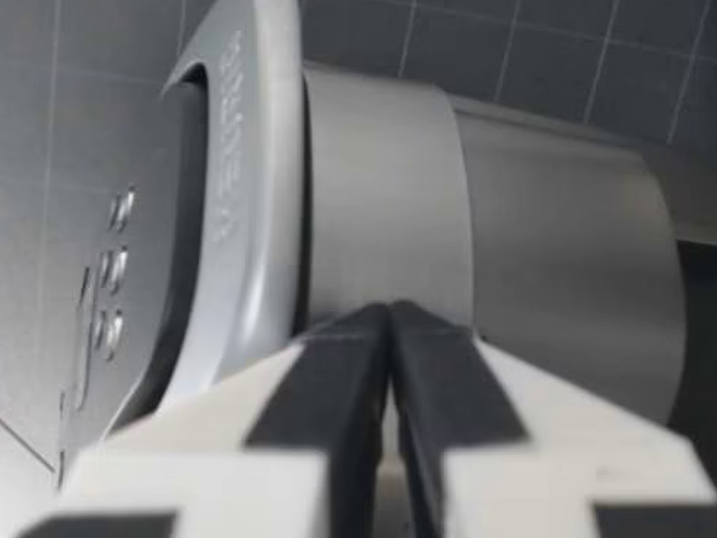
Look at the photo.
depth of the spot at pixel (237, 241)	0.141 metres
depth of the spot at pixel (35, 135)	0.391 metres
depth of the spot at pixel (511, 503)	0.060 metres
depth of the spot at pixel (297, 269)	0.139 metres
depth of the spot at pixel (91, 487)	0.064 metres
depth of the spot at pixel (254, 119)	0.146 metres
